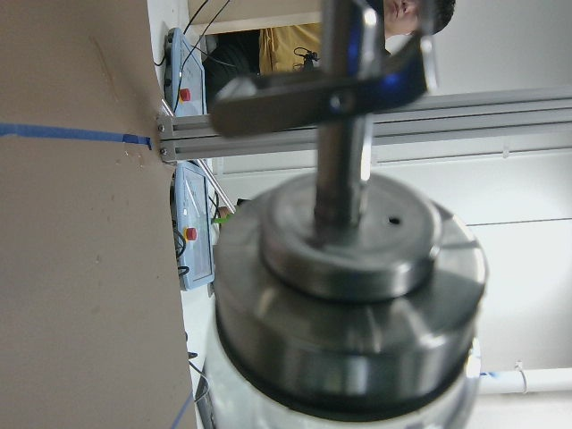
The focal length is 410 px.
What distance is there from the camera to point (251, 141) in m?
0.584

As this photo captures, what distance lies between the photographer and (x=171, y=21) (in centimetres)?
102.4

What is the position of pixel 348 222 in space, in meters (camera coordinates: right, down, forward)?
(0.021, 0.003, 0.142)

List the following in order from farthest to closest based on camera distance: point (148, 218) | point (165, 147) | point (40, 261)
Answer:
1. point (165, 147)
2. point (148, 218)
3. point (40, 261)

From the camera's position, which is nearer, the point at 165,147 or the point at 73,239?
the point at 73,239

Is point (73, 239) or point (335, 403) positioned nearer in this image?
point (335, 403)

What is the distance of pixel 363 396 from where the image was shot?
0.413 ft

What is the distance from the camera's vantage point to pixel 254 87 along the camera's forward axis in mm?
138

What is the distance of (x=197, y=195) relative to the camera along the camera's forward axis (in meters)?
1.052

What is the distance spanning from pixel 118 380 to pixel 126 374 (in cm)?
1.9

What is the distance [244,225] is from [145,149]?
439 mm

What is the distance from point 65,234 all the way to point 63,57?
0.166 m

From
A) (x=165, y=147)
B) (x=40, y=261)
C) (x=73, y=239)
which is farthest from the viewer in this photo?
(x=165, y=147)

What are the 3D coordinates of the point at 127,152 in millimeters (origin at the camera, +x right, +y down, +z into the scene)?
(-196, -75, 506)

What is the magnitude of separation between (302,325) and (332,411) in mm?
30

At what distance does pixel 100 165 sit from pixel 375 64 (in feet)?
1.285

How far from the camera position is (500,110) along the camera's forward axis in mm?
555

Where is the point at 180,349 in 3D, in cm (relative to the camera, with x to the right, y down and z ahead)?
(-16.5, 21.1, 64.3)

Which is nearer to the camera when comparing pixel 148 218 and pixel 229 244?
pixel 229 244

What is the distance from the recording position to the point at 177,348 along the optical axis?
0.630m

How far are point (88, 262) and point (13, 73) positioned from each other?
0.180 meters

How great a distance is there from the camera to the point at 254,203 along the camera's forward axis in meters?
0.167

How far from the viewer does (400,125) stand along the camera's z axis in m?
0.570
